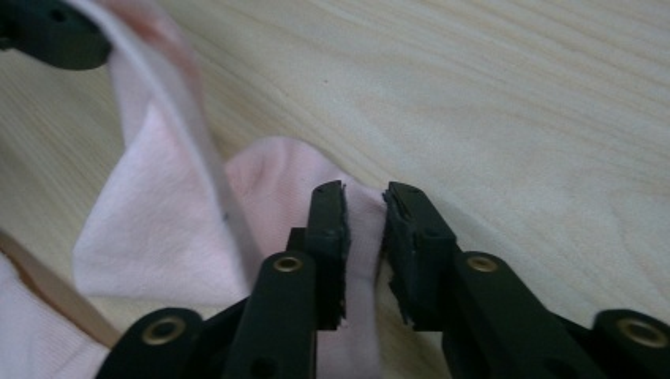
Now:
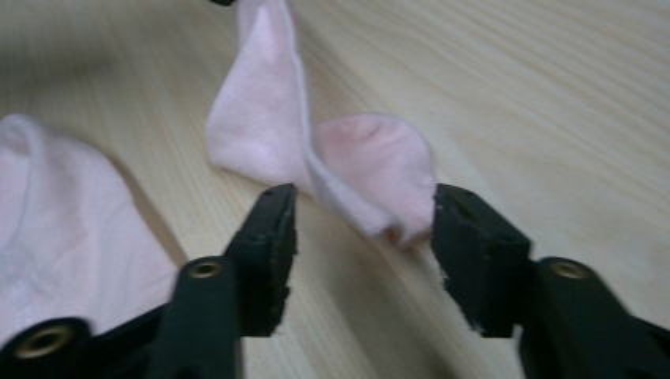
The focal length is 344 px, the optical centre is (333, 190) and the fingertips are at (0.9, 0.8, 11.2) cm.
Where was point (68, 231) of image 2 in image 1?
out of view
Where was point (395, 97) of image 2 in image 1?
[284, 71]
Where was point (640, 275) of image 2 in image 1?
[559, 206]
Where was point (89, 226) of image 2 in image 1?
out of view
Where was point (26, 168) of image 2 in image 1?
out of view
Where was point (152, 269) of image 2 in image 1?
[58, 349]
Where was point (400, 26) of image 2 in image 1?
out of view
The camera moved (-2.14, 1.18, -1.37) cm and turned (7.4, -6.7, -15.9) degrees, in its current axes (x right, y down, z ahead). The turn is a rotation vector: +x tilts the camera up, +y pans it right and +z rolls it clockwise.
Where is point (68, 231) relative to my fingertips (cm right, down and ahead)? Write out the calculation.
Match in image 1: out of view, so can't triangulate
Estimated depth ≈ 14.8 cm
Right of the camera = (x − centre x) × depth ÷ focal length = (68 − 333) × 14.8 ÷ 344 = -11.4 cm
Down from the camera = (y − centre y) × depth ÷ focal length = (231 − 190) × 14.8 ÷ 344 = 1.8 cm
Offset = (right, down, depth) − fingertips = (-11.4, 1.8, 14.8) − (0.9, 0.8, 11.2) = (-12.3, 1.0, 3.6) cm
Would closing now pinch that exact spot? no
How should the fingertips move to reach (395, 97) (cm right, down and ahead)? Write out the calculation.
Match in image 1: (284, 71)
Lens distortion: small
Without the rotation = (284, 71) rotated by (-7.4, 6.7, 15.9) degrees = (352, 116)
Parallax in x = 352 − 395 = -43 px
Pixels from centre = 352 − 333 = 19 px
Depth = (focal length × move right − pixels from centre × move ahead) ÷ parallax = (344 × (-2.14) − 19 × (-1.37)) ÷ (-43) = (-736.16 − (-26.03)) ÷ (-43) = -710.13 ÷ (-43) = 16.5 cm
Right of the camera = (x − centre x) × depth ÷ focal length = (395 − 333) × 16.5 ÷ 344 = 3.0 cm
Down from the camera = (y − centre y) × depth ÷ focal length = (97 − 190) × 16.5 ÷ 344 = -4.5 cm
Offset = (right, down, depth) − fingertips = (3.0, -4.5, 16.5) − (0.9, 0.8, 11.2) = (2.1, -5.3, 5.3) cm
Would closing now pinch that exact spot? no
